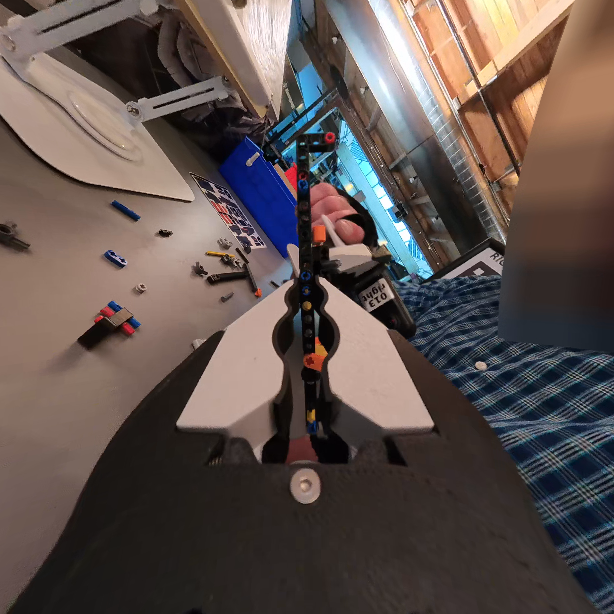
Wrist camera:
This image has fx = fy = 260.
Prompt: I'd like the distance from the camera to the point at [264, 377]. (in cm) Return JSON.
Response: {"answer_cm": 7.6}

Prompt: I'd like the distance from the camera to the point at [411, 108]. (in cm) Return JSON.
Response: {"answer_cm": 367.7}

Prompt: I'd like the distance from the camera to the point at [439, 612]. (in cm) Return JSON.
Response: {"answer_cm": 3.6}

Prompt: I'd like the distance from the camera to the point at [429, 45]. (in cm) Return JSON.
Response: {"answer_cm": 331.5}

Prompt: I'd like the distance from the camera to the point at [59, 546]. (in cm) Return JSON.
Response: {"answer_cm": 4.5}

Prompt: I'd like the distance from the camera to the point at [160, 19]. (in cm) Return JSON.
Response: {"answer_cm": 36.0}

